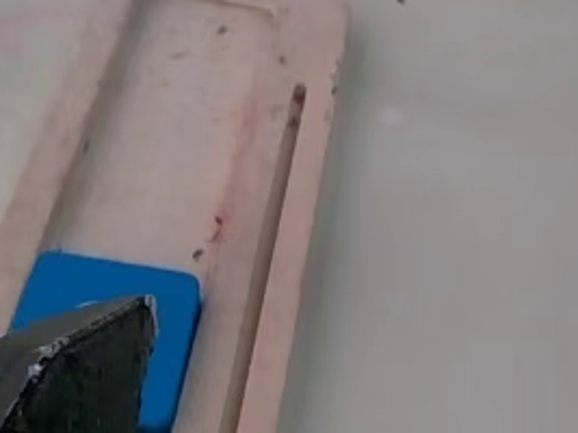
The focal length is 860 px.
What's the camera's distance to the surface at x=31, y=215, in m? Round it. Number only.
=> 0.18
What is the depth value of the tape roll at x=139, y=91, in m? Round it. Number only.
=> Tape roll not found.
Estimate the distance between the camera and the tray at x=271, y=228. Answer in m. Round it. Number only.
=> 0.19
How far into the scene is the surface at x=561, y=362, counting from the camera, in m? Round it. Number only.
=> 0.17
